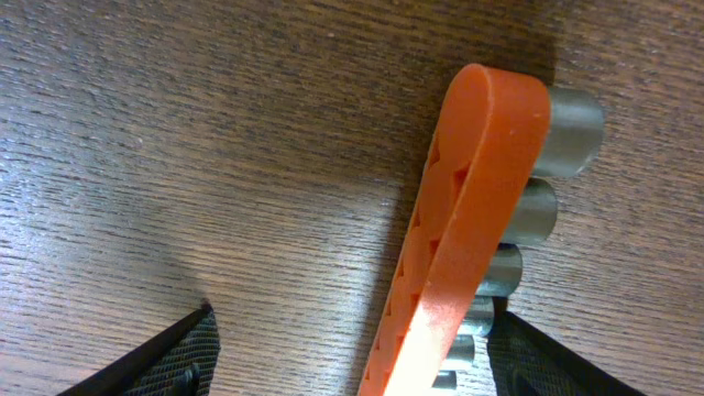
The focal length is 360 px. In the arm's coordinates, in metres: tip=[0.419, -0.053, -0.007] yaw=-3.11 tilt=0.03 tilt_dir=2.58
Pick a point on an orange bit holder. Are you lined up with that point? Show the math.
Orange bit holder: pixel (492, 127)
Where the gripper would land: (347, 321)
Offset right in the image: about 0.021 m
Offset up in the image: about 0.059 m
Image right, in the arm's axes = (cos(yaw), sin(yaw)) = (cos(-3.11), sin(-3.11)) = (-1.000, -0.032)
Image up, in the arm's axes = (-sin(yaw), cos(yaw)) = (0.032, -1.000)
Move = offset right * image right + offset up * image up = 0.021 * (-1.000, -0.032) + 0.059 * (0.032, -1.000) = (-0.019, -0.060) m
Target = tip + move = (0.419, -0.053) + (-0.019, -0.060) = (0.400, -0.113) m
Distance to move = sqrt((-0.019)^2 + (-0.060)^2) = 0.063 m
Lined up (within 0.02 m)? 0.063 >= 0.02, so no
